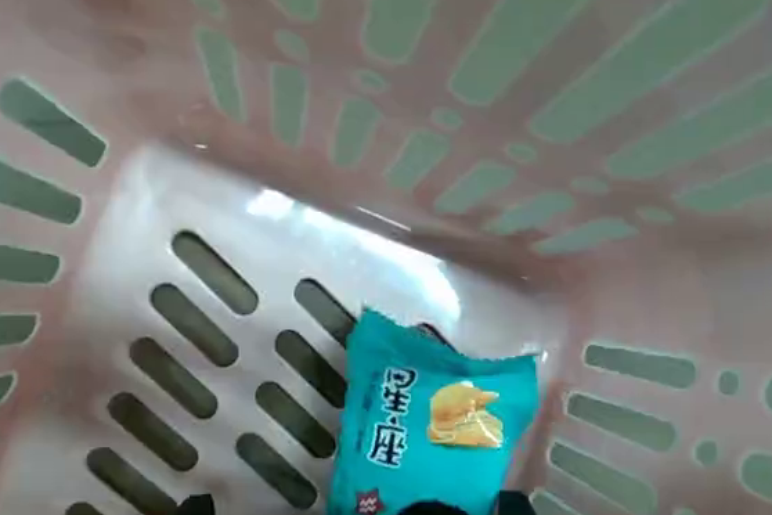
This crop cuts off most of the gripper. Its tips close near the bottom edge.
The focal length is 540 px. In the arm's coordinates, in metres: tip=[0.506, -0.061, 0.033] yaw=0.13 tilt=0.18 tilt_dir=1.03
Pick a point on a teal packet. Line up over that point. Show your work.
Teal packet: pixel (424, 499)
Going straight down, the gripper lands at: (361, 501)
Gap right in the image ≈ 0.018 m
Gap up in the image ≈ 0.001 m
Image right, in the arm's axes = (cos(yaw), sin(yaw)) = (cos(0.13), sin(0.13)) = (0.992, 0.130)
Image up, in the arm's axes = (-sin(yaw), cos(yaw)) = (-0.130, 0.992)
Move = gap right * image right + gap up * image up = 0.018 * (0.992, 0.130) + 0.001 * (-0.130, 0.992) = (0.018, 0.003) m
New position = tip + move = (0.506, -0.061) + (0.018, 0.003) = (0.524, -0.058) m
Distance to move = sqrt(0.018^2 + 0.003^2) = 0.018 m
Lined up before moving (within 0.02 m)? 0.018 < 0.02, so yes
